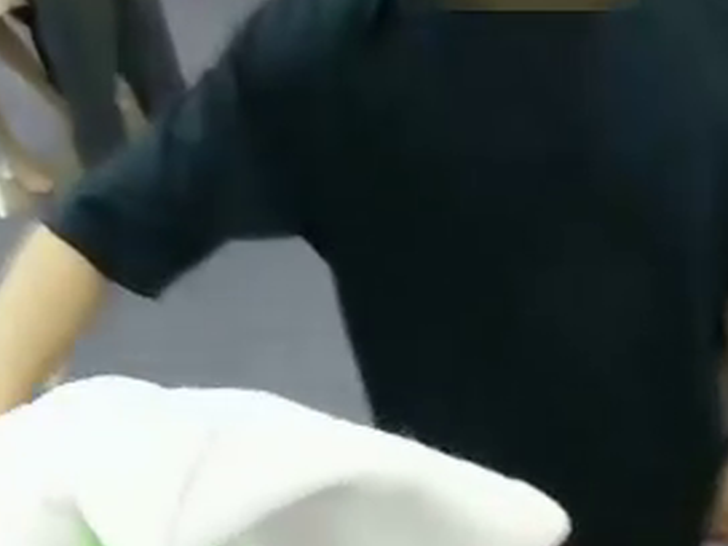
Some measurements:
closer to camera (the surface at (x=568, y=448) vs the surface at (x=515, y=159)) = surface at (x=515, y=159)
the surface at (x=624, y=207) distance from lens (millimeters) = 655
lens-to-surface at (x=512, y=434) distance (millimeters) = 805
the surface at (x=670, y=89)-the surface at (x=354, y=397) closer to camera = surface at (x=670, y=89)
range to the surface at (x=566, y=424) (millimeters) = 789
